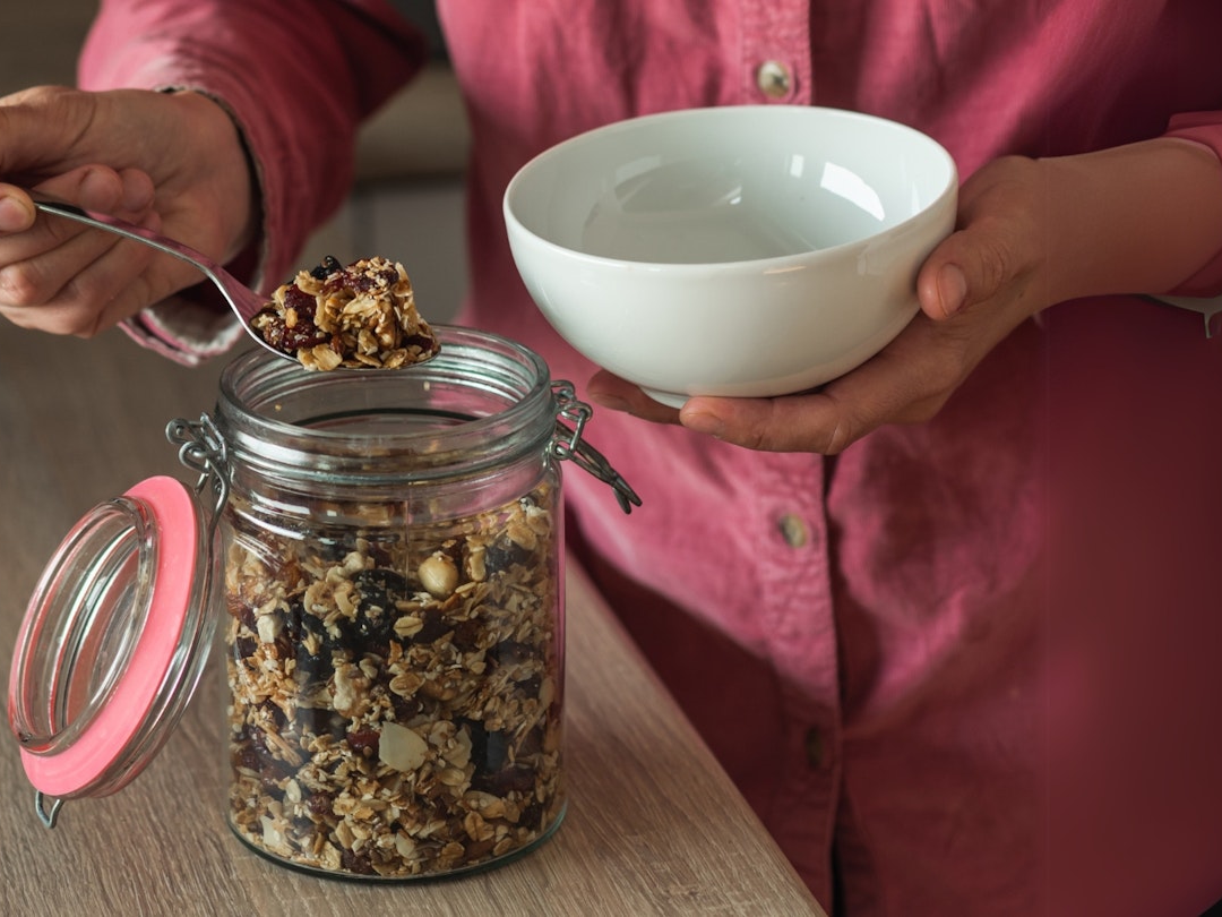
Operator: how far is the metal spoon at (113, 225) from the pink jar lid at (112, 643) in real life
In cm, please.
Robot: About 12.7cm.
Operator: How far apart, point to point, are the white ceramic bowl at (732, 243) and the jar's wire bail clasp at (581, 446) (cm)?
Robot: About 11.5cm.
Operator: how far away is the point at (1049, 417) from the point at (256, 241)
In cm, please.
Robot: About 29.2cm.
Operator: How far are the point at (625, 550) and the point at (536, 477) from each other (cm)?
Robot: About 23.0cm.
Operator: i need the depth for the point at (1049, 417)
In cm, please.
Robot: About 79.1cm.
Operator: The white ceramic bowl is less than 30cm from camera, true? Return a boolean.
Robot: False
Operator: Depth of the metal spoon from the viewer (cm)?
Robot: About 67.3cm.
Operator: Would the point at (625, 550) be farther from the viewpoint than the pink jar lid? Return a boolean.
Robot: True
